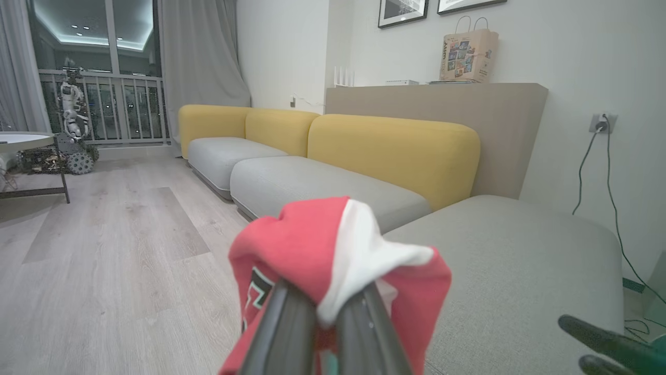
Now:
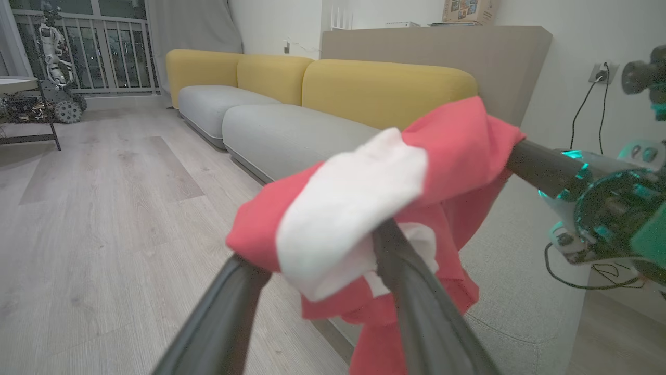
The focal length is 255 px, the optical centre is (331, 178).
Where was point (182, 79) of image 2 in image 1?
[193, 132]
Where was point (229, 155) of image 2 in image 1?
[235, 206]
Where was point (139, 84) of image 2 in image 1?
[151, 135]
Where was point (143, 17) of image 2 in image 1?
[159, 75]
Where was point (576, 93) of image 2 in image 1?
[578, 143]
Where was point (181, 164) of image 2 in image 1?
[187, 218]
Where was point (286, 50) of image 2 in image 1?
[292, 104]
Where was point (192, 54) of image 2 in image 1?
[203, 109]
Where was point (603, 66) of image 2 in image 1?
[602, 118]
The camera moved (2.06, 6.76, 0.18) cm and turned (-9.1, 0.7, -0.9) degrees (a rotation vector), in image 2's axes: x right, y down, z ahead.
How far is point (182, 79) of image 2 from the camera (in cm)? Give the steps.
Match in image 1: (193, 132)
Lens distortion: small
Without the rotation = (193, 132) rotated by (9.1, -0.7, 0.9) degrees = (184, 86)
Disparity in y = 86 - 79 = 7 px, too small to triangulate
Estimated depth ≈ 241.9 cm
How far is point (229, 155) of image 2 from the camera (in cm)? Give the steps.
Match in image 1: (235, 206)
Lens distortion: small
Without the rotation = (235, 206) rotated by (9.1, -0.7, 0.9) degrees = (232, 164)
Disparity in y = 164 - 155 = 9 px, too small to triangulate
Estimated depth ≈ 177.4 cm
